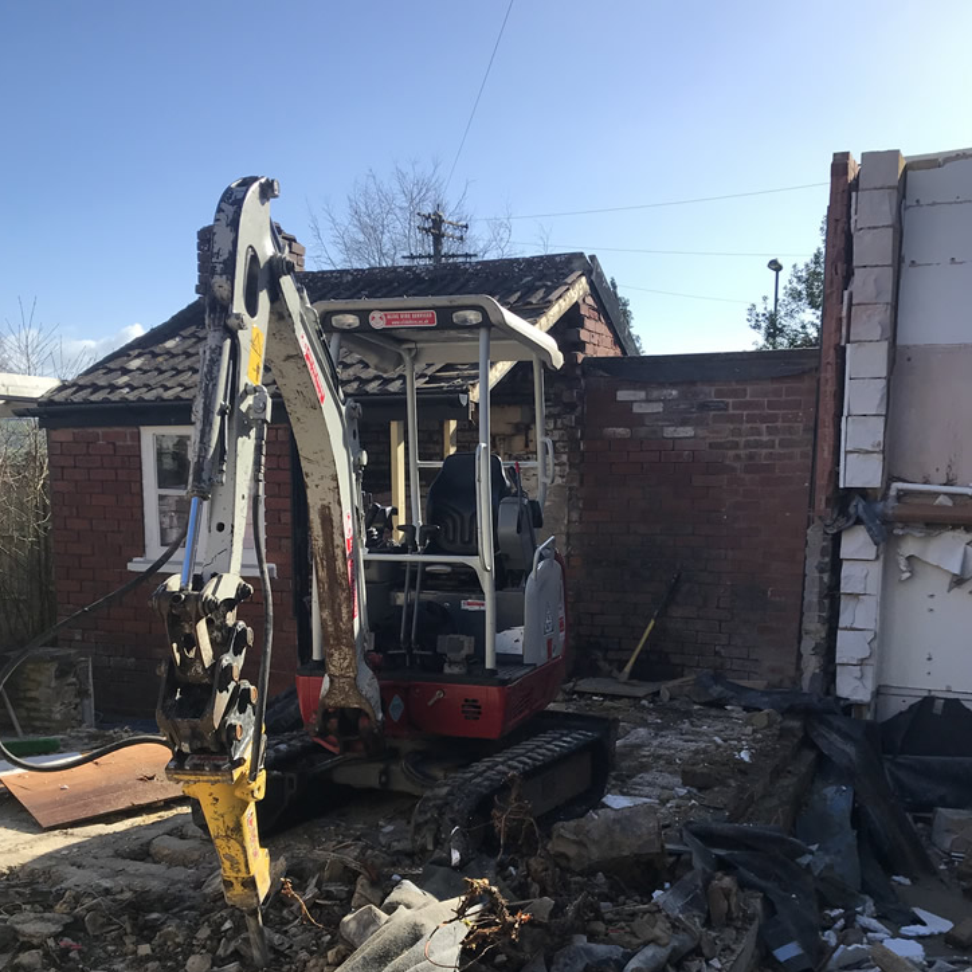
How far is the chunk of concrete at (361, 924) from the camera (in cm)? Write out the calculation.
Edge pixels: (343, 942), (379, 907)
Actual size ≈ 20.6 cm
Apparent size = √((379 - 343)² + (942 - 907)²) = 50 px
Focal length ≈ 1060 px
Distance = focal length · actual size / apparent size = 1060 · 20.6 / 50 = 436.7 cm
